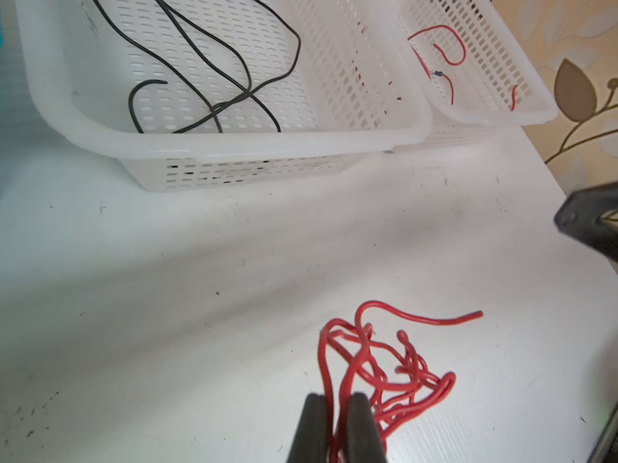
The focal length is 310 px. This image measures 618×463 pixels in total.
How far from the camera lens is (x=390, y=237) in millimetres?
327

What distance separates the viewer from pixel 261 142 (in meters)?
0.18

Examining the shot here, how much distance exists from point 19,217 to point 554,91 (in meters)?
0.78

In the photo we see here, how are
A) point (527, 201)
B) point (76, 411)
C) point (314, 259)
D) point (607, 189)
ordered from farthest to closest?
point (527, 201)
point (314, 259)
point (76, 411)
point (607, 189)

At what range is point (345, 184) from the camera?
0.33 metres

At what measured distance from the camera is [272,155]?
0.18 metres

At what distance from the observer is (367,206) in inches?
13.14

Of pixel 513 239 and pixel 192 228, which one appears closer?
pixel 192 228

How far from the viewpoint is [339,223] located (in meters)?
0.31

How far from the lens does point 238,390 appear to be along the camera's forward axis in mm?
222

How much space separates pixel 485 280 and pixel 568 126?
0.41 meters

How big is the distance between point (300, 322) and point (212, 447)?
0.322 ft

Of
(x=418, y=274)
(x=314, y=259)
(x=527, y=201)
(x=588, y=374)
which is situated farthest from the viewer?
(x=527, y=201)

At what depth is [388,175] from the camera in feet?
1.20

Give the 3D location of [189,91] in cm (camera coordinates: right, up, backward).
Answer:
(-11.1, 12.3, -30.3)

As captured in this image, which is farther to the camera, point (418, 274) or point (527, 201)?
point (527, 201)

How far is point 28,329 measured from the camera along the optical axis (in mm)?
200

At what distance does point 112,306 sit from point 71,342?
0.090ft

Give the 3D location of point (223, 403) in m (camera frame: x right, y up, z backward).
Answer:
(-0.058, -0.112, -0.216)

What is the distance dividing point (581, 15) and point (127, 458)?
31.91 inches

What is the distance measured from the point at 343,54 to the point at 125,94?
0.692 ft

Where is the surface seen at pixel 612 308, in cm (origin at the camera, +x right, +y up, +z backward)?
(47.2, -11.2, -42.6)

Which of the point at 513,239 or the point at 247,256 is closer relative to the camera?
the point at 247,256
